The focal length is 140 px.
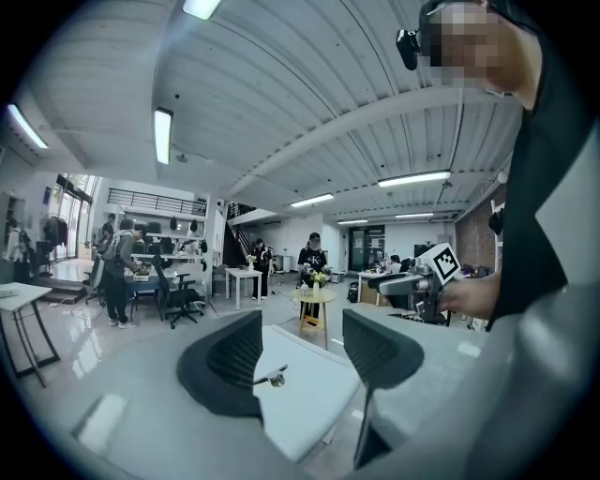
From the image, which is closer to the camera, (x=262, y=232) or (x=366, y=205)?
(x=366, y=205)

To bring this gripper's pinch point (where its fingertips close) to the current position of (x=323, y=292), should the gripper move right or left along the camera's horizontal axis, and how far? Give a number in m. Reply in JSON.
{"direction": "right", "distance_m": 0.291}

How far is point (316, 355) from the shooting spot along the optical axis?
0.570m

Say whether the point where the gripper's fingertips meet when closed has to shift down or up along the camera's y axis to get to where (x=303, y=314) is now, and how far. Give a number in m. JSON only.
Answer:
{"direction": "down", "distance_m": 0.883}

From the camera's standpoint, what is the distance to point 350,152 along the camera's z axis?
6.638 feet

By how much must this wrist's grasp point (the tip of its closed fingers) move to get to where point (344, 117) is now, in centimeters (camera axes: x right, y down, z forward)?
(48.3, -148.9, 118.3)

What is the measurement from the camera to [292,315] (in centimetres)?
257.1

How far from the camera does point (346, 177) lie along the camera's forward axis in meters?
2.859

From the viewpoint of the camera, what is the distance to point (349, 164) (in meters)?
2.377

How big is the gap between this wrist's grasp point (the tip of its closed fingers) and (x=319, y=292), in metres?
1.855

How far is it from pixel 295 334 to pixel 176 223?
306.8cm

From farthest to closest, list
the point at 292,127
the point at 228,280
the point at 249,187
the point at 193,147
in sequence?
the point at 249,187, the point at 228,280, the point at 193,147, the point at 292,127

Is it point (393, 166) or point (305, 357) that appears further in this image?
point (393, 166)

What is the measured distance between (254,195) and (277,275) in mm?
3006

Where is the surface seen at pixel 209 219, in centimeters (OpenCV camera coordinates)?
(-235.4, -55.4, 321.8)

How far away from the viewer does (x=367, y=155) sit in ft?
6.678

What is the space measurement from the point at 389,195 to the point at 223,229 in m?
5.919

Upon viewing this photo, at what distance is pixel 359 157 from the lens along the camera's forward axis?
2.138 m

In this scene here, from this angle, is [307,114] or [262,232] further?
[262,232]

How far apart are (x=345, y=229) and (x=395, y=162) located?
11.237 ft

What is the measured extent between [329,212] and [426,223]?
12.373ft

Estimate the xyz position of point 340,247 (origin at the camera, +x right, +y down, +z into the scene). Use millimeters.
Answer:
(1489, 248, 5332)

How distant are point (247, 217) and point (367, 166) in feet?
15.376

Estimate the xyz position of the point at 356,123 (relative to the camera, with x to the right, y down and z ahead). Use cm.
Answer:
(62.0, -134.5, 127.3)

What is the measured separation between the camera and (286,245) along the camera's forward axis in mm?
5334

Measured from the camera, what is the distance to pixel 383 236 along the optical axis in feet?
16.029

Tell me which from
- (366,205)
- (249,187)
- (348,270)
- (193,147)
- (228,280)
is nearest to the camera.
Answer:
(193,147)
